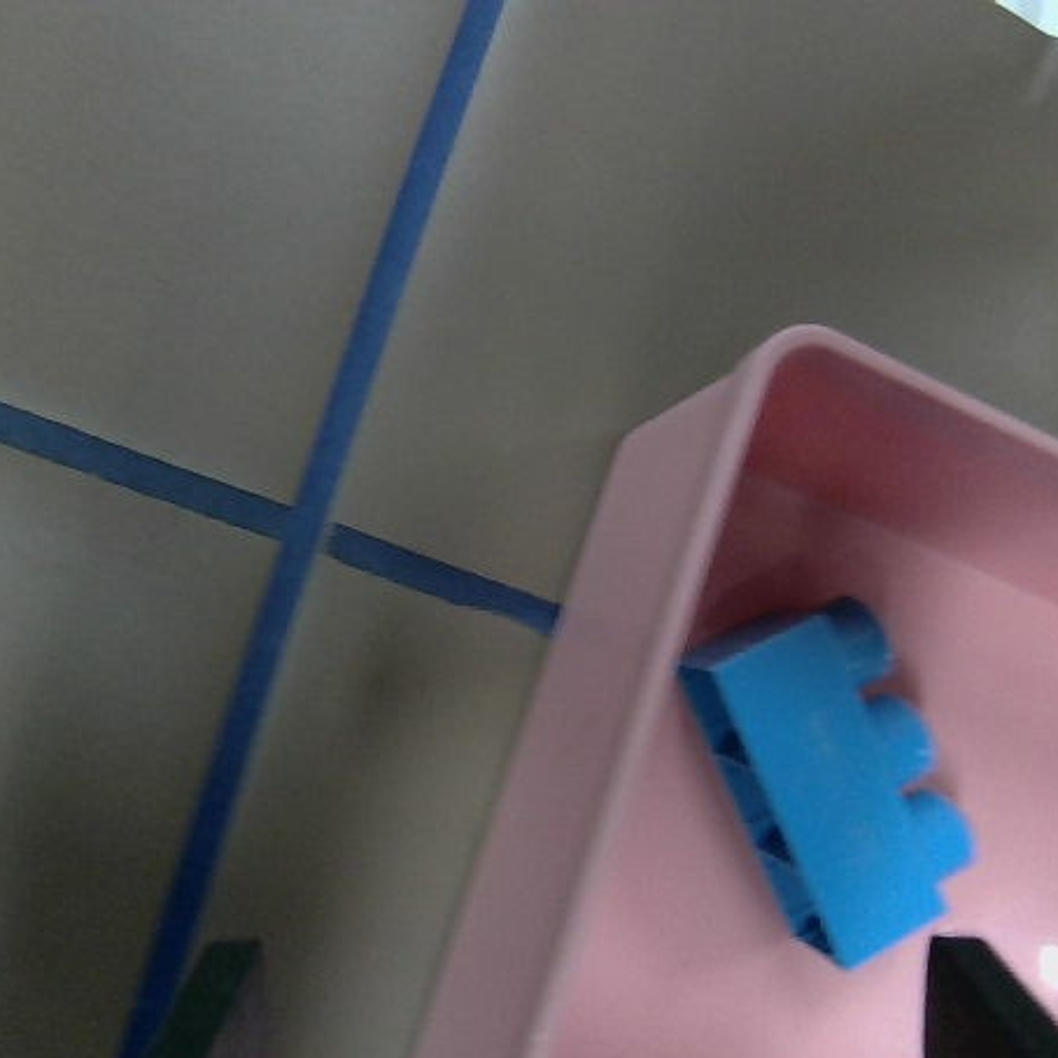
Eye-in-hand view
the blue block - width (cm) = 6
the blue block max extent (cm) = 10
